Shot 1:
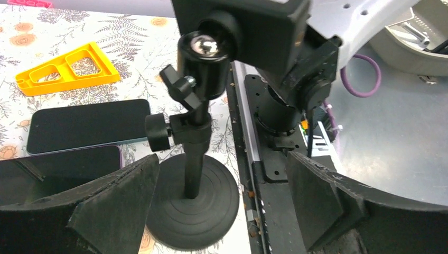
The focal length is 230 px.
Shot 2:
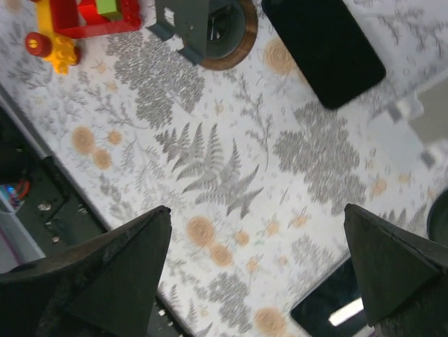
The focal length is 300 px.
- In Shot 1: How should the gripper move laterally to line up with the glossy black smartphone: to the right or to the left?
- left
